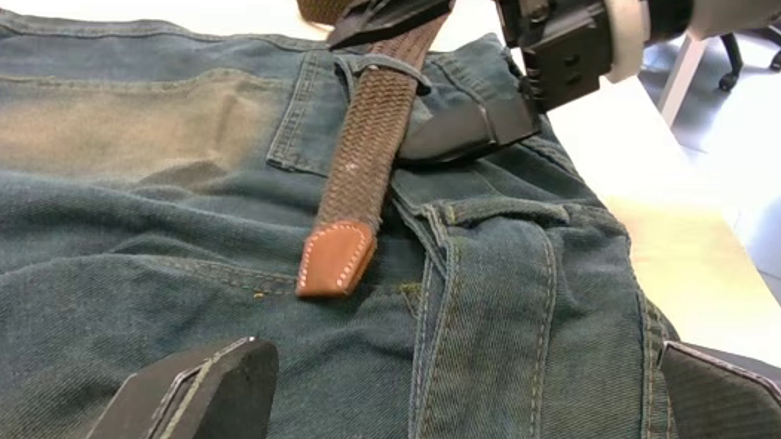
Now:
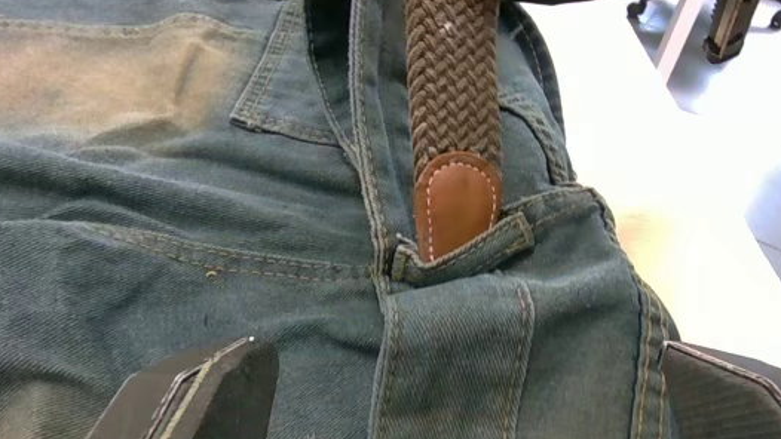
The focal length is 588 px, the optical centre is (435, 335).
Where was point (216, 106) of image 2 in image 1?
[252, 148]
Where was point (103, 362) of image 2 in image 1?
hidden
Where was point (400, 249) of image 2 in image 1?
moved
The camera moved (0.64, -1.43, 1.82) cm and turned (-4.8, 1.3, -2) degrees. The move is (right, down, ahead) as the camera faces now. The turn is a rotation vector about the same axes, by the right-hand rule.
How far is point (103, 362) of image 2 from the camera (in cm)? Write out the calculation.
In image 1: hidden, so can't triangulate
Depth ~ 16.8 cm
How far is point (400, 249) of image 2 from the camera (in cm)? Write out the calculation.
In image 1: it moved, so can't triangulate
Depth ~ 18.5 cm
